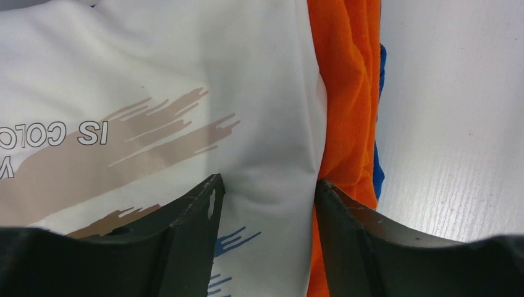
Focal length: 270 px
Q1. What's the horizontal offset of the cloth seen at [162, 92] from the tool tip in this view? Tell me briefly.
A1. For the cloth seen at [162, 92]: 5.7 cm to the left.

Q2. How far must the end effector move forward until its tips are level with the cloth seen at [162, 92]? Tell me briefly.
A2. I'd say 3.6 cm.

